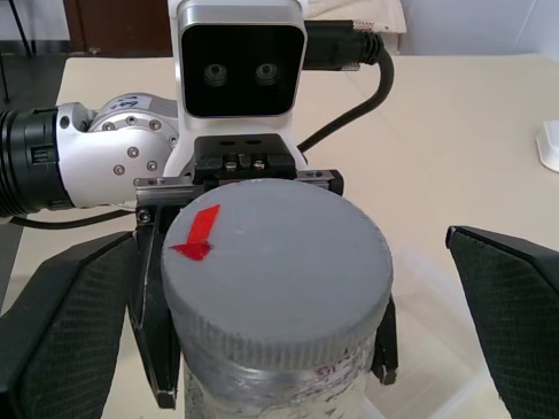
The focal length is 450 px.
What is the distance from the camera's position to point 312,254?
0.291 ft

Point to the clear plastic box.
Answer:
[434, 405]

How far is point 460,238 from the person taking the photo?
0.322ft

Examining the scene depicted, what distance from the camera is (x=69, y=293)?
67 mm

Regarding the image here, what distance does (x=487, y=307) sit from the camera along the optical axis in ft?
0.29

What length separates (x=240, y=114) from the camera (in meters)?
0.18

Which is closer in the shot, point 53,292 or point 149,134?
point 53,292

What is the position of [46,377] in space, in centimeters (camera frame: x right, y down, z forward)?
(-3.1, 2.2, 5.9)

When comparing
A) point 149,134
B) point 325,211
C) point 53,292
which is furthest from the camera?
point 149,134

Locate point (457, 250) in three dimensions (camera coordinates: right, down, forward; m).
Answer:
(0.038, 0.009, 0.099)

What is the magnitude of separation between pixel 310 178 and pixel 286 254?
86mm

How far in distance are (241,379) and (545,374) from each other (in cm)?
5.0

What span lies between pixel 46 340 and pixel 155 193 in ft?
0.32

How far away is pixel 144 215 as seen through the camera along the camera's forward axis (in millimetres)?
151

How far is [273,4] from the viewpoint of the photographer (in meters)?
0.15

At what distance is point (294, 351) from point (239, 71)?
0.11 meters

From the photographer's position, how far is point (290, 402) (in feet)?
0.29

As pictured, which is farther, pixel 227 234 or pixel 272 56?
pixel 272 56
